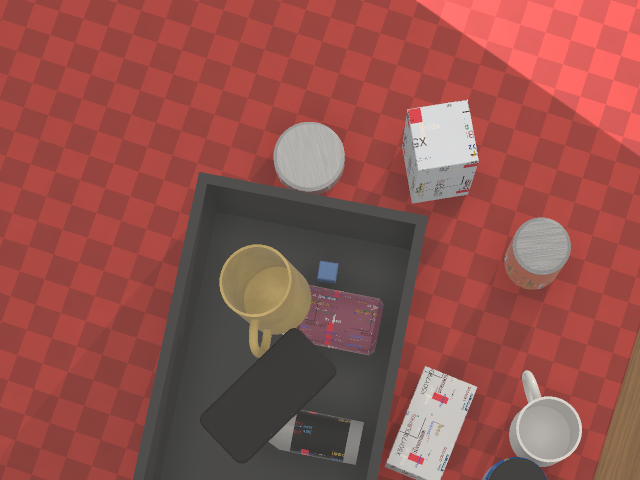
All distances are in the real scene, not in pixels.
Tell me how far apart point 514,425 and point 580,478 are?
11.9 cm

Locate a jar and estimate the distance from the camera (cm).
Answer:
(342,320), 220.5 cm

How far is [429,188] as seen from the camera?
2224 mm

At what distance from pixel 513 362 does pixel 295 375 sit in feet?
0.938

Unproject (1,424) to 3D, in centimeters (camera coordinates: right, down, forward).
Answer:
(-37.6, 21.8, 225.9)

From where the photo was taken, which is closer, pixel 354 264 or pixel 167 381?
pixel 167 381

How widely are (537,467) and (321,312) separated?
30.3cm

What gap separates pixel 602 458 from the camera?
125.08 inches

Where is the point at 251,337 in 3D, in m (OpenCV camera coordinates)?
(-0.076, 0.108, 2.119)

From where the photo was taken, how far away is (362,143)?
231.3cm

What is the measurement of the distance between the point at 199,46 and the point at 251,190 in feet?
0.928

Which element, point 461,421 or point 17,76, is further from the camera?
point 17,76

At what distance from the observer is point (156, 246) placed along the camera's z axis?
2.294 meters

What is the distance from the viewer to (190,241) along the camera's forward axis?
2122mm

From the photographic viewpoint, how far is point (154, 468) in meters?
2.163

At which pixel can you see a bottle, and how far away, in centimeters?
[321, 437], 219.9 centimeters

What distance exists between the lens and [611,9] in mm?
2339

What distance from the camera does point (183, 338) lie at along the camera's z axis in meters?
2.202
